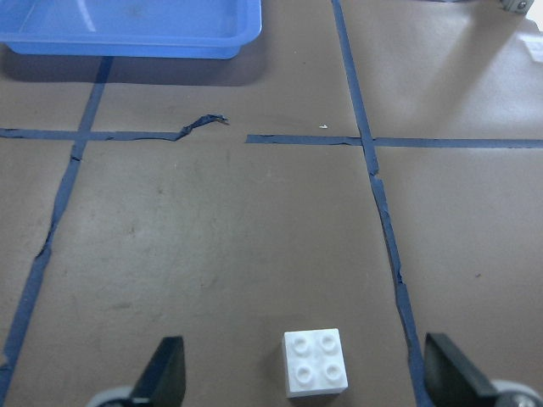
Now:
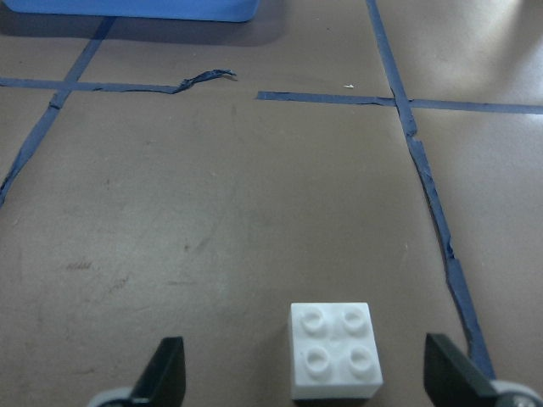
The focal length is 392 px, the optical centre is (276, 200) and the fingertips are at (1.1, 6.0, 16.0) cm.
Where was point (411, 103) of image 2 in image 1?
[375, 142]
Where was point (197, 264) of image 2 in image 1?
[211, 299]
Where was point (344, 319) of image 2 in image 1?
[321, 342]
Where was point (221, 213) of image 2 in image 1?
[225, 254]
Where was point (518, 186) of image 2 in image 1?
[455, 219]
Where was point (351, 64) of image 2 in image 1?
[325, 102]
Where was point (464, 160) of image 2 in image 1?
[415, 196]
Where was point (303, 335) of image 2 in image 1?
[294, 356]
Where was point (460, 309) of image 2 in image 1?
[404, 325]
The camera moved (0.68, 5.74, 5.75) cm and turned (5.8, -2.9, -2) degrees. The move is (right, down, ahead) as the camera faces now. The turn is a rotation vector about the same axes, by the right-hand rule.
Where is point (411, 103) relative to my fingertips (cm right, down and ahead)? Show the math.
Same point in image 1: (375, 142)
Lens distortion: small
With the camera's turn undone = (375, 142) rotated by (-5.8, 2.9, 2) degrees = (397, 185)
Disparity in y = 185 − 103 = 82 px
Pixels from centre = 185 − 200 = -15 px
Depth = (focal length × move down − pixels from centre × move ahead) / disparity = (392 × 5.74 − (-15) × 5.75) / 82 = (2250.08 − (-86.25)) / 82 = 2336.33 / 82 = 28.5 cm
Right of the camera = (x − centre x) × depth / focal length = (411 − 276) × 28.5 / 392 = 9.8 cm
Down from the camera = (y − centre y) × depth / focal length = (103 − 200) × 28.5 / 392 = -7.1 cm
Offset = (right, down, depth) − fingertips = (9.8, -7.1, 28.5) − (1.1, 6.0, 16.0) = (8.7, -13.1, 12.5) cm
Is that point where the fingertips would close? no
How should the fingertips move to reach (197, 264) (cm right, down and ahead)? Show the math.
Same point in image 1: (211, 299)
Lens distortion: small
With the camera's turn undone = (211, 299) rotated by (-5.8, 2.9, 2) degrees = (225, 339)
Disparity in y = 339 − 264 = 75 px
Pixels from centre = 339 − 200 = 139 px
Depth = (focal length × move down − pixels from centre × move ahead) / disparity = (392 × 5.74 − 139 × 5.75) / 75 = (2250.08 − 799.25) / 75 = 1450.83 / 75 = 19.3 cm
Right of the camera = (x − centre x) × depth / focal length = (197 − 276) × 19.3 / 392 = -3.9 cm
Down from the camera = (y − centre y) × depth / focal length = (264 − 200) × 19.3 / 392 = 3.2 cm
Offset = (right, down, depth) − fingertips = (-3.9, 3.2, 19.3) − (1.1, 6.0, 16.0) = (-5.0, -2.8, 3.3) cm
Is that point where the fingertips would close? no
